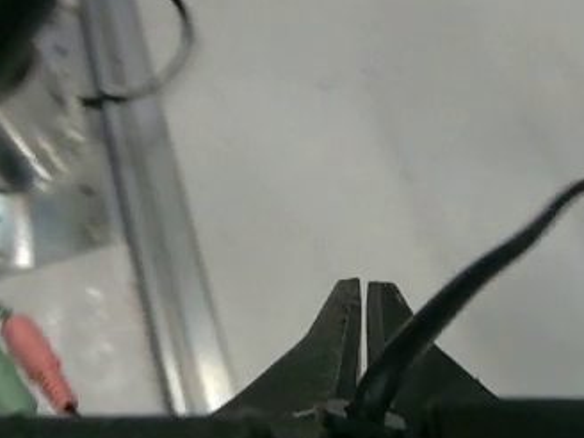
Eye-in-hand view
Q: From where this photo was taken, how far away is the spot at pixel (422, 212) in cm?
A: Close to 45.3 cm.
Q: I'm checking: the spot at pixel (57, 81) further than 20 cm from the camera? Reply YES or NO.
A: YES
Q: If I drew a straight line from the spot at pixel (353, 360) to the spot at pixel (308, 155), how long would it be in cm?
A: Roughly 38.5 cm.
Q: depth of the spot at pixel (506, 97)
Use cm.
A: 48.6 cm, roughly.
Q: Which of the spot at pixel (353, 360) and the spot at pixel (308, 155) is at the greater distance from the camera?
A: The spot at pixel (308, 155), it's more distant.
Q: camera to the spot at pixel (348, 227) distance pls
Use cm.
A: Somewhere near 45.2 cm.
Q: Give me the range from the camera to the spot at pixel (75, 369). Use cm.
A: Roughly 41.8 cm.
